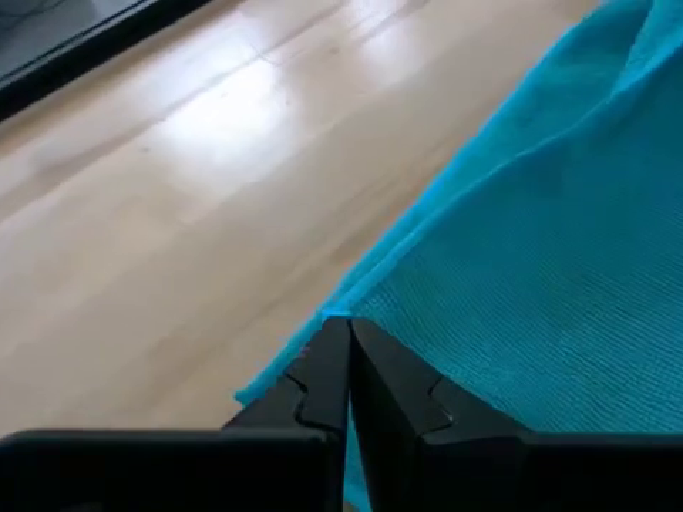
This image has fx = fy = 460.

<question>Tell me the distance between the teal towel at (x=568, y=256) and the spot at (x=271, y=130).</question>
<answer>6.0 inches</answer>
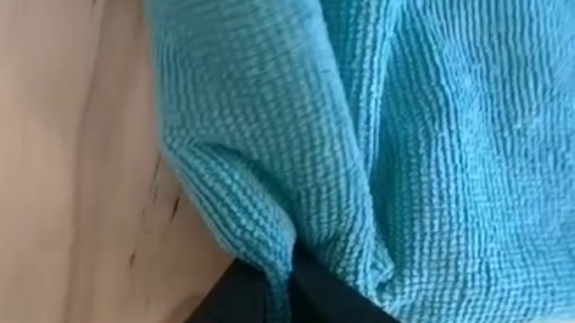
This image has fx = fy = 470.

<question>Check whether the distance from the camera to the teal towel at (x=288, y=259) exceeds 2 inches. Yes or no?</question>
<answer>yes</answer>
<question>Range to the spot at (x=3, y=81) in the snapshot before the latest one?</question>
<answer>11.5 inches</answer>
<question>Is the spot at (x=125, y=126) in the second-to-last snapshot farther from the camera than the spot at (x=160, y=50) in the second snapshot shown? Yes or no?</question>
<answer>yes</answer>
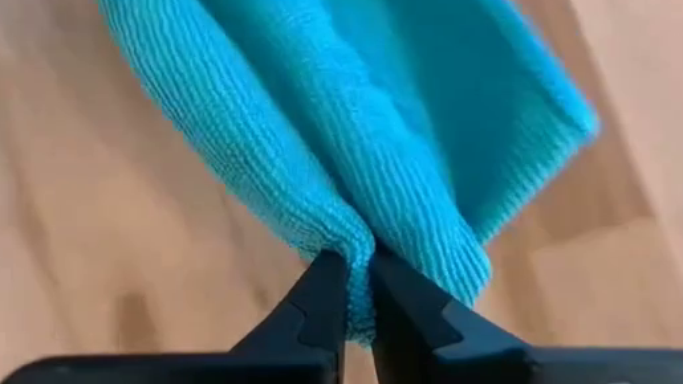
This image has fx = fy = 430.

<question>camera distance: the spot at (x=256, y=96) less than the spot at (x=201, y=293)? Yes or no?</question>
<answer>yes</answer>
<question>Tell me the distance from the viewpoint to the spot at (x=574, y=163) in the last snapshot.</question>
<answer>4.6 inches</answer>
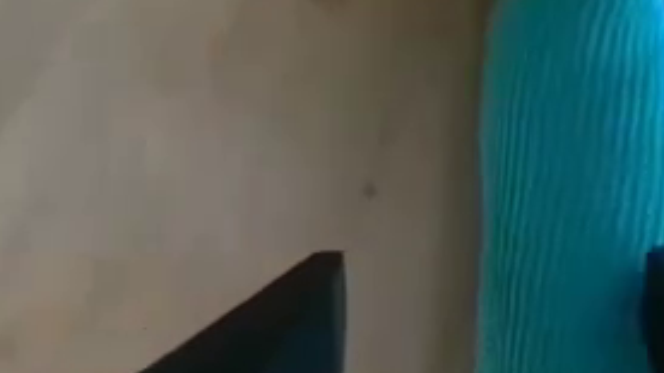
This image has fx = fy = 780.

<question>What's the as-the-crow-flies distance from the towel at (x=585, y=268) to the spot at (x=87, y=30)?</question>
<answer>3.5 inches</answer>
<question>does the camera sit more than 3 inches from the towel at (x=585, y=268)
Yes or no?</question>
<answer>yes</answer>
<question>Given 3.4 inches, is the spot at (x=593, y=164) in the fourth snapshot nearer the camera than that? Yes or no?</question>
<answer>no</answer>
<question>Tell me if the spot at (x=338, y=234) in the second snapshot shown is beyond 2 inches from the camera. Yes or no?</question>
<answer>yes</answer>
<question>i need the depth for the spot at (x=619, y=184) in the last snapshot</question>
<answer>4.4 inches</answer>
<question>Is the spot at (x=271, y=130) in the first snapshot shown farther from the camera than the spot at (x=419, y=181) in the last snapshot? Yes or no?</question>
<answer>yes</answer>
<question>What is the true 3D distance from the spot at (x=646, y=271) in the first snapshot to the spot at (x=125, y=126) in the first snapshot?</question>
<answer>10.3 inches</answer>
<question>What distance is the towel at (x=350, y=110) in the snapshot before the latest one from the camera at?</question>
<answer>4.3 inches</answer>
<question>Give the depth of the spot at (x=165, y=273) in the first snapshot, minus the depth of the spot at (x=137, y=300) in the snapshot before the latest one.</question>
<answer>2.4 inches</answer>
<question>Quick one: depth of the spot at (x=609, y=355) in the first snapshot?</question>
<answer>6.1 inches</answer>
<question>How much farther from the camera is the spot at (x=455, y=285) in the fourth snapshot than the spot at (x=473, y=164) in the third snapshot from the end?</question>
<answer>0.8 inches</answer>
